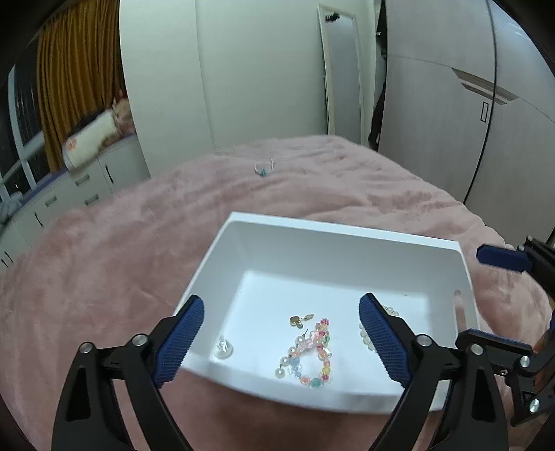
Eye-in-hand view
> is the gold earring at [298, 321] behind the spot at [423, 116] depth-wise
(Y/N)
N.
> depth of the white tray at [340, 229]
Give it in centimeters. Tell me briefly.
The white tray at [340, 229] sits about 22.1 cm away.
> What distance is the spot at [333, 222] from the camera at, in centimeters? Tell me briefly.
Its depth is about 36.1 cm.
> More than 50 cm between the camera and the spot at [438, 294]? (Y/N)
N.
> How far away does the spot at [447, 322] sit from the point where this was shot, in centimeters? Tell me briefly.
Close to 17.8 cm.
